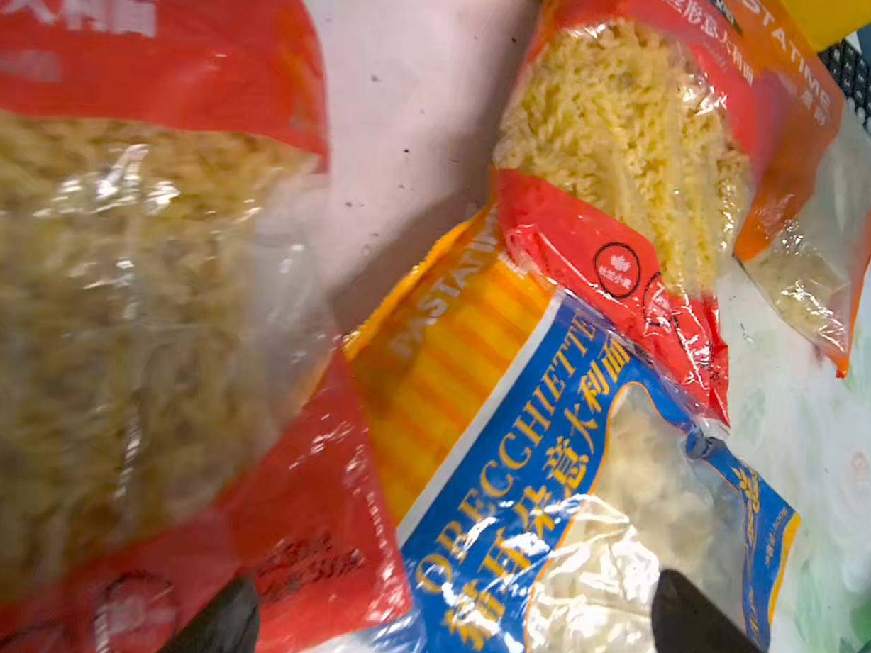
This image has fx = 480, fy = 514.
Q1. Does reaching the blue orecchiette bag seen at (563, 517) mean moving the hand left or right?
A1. right

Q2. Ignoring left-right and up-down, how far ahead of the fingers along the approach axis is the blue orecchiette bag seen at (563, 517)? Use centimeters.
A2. 5.9 centimetres

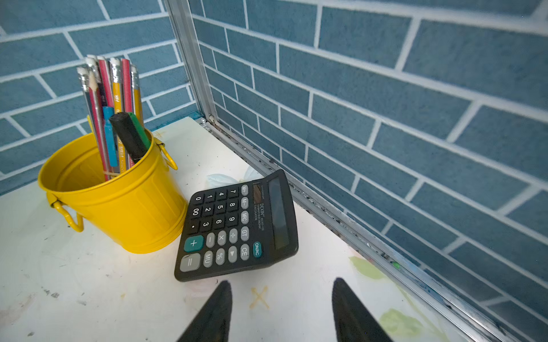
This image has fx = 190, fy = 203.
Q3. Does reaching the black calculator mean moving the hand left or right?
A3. left

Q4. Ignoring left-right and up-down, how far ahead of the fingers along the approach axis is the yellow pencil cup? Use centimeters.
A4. 9.6 centimetres

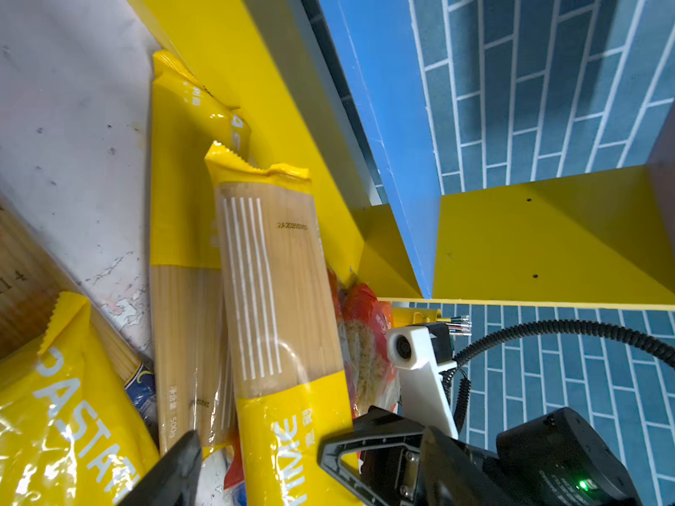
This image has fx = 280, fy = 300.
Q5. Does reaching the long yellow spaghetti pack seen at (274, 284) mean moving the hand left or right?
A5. left

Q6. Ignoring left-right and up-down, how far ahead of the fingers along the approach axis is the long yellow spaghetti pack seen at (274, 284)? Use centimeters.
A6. 10.0 centimetres

